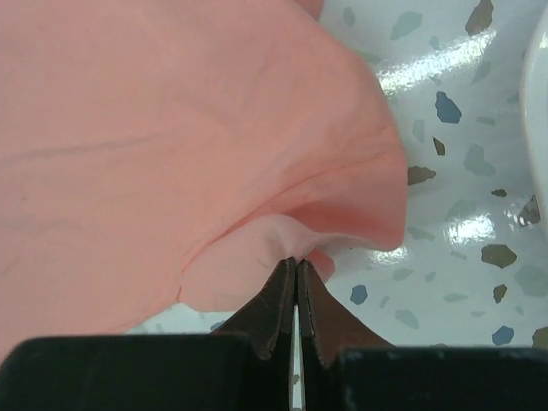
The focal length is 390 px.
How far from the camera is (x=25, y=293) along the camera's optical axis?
0.385m

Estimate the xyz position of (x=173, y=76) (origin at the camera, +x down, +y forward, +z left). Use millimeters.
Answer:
(-91, 287, 71)

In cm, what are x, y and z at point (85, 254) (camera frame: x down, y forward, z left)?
(4.3, 35.0, 16.4)

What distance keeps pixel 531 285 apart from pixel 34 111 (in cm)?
39.5

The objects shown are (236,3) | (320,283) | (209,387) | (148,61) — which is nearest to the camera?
(209,387)

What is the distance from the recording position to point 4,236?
14.74 inches

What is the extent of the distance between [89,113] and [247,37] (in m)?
0.145

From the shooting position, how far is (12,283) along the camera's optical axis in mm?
387

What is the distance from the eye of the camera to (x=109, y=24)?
297 millimetres

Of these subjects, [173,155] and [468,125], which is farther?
[173,155]

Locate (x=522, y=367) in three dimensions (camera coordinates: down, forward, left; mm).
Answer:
(13, 30, -20)

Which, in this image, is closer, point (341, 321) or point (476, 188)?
point (341, 321)

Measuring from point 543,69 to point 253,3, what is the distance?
0.174m

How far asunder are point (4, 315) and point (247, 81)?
1.126 ft

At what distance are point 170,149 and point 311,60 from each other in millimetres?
125

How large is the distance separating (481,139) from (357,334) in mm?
201

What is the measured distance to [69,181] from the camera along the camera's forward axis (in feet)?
1.108

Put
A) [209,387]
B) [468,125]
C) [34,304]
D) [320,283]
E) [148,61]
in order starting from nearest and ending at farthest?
1. [209,387]
2. [320,283]
3. [468,125]
4. [148,61]
5. [34,304]

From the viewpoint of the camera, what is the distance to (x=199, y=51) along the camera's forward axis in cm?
27.4

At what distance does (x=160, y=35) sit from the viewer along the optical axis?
0.283 meters

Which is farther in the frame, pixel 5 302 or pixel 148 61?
pixel 5 302

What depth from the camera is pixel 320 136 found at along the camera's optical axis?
0.252 metres

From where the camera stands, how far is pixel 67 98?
32.3 cm
